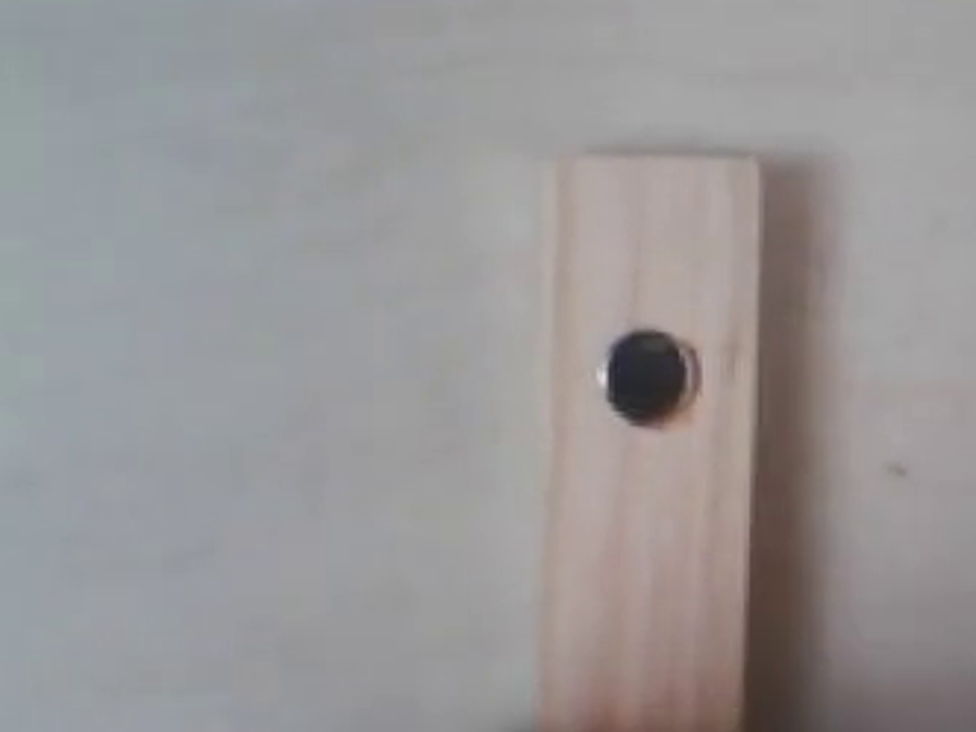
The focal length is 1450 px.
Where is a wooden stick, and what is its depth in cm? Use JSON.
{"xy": [651, 230], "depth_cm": 11.6}
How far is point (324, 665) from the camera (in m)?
0.13
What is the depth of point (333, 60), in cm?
12.2
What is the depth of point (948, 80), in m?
0.12
